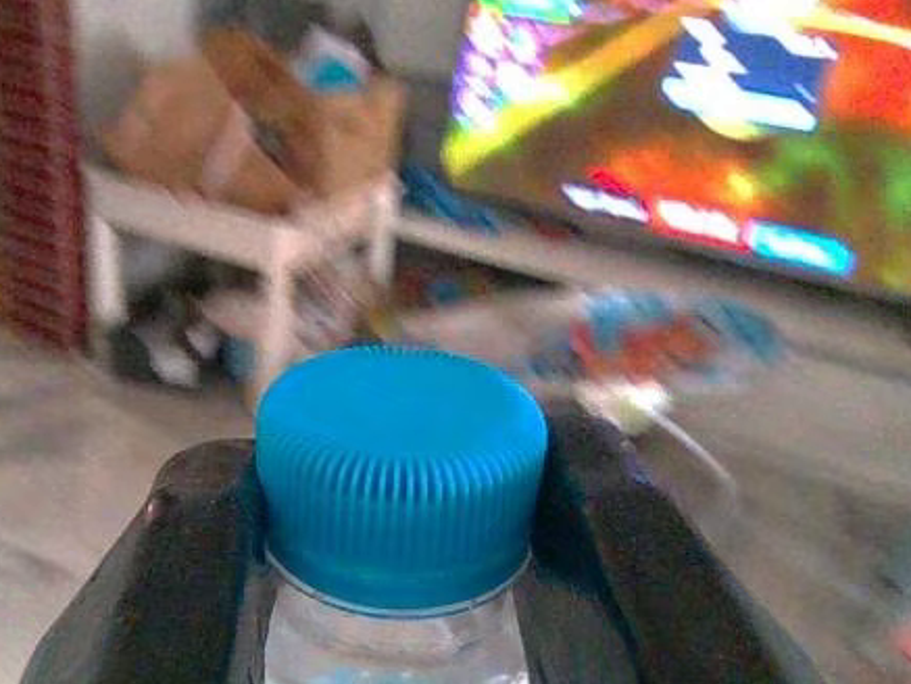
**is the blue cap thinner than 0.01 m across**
No

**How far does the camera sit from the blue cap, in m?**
About 0.079 m

